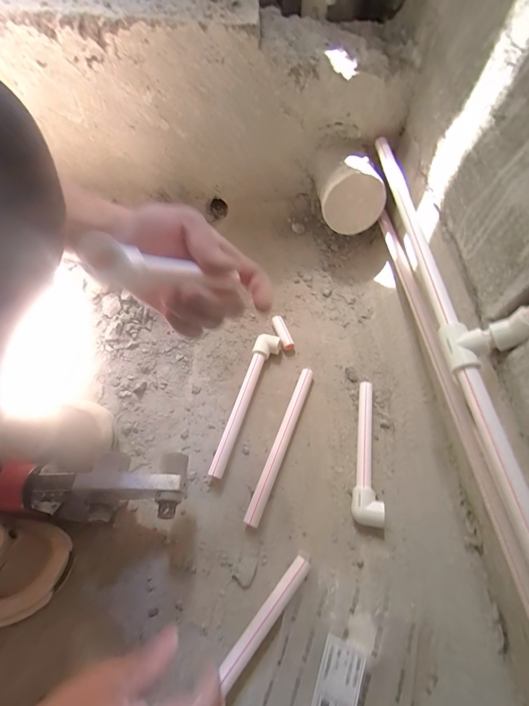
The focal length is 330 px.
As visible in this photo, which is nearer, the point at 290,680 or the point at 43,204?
the point at 43,204

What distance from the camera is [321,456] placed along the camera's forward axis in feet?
1.599

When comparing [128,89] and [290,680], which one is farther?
[128,89]

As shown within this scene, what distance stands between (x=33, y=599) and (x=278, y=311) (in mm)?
518

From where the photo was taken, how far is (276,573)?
1.353ft

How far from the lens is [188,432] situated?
508 mm

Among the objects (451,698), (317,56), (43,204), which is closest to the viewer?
(43,204)

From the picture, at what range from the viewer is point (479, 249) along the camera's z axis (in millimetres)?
391

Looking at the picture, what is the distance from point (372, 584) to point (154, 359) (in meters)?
0.454

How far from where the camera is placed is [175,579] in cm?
40.7

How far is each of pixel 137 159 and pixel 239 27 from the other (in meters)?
0.283

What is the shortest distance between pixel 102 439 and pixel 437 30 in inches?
30.53

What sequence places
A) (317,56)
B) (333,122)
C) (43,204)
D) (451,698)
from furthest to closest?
(333,122), (317,56), (451,698), (43,204)

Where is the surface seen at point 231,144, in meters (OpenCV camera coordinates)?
(-0.064, -0.400, 0.637)

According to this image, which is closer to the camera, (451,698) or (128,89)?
(451,698)

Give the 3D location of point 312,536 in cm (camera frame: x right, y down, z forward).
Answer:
(6.3, 24.2, 43.7)

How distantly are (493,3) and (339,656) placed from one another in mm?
736

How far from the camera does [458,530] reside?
0.411 m

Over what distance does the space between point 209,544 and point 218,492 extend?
0.210 feet

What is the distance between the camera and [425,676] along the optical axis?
0.360 metres

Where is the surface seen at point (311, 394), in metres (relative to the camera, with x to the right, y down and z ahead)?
(0.077, 0.068, 0.545)

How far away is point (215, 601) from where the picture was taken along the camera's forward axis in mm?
397

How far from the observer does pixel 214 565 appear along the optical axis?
0.416 m
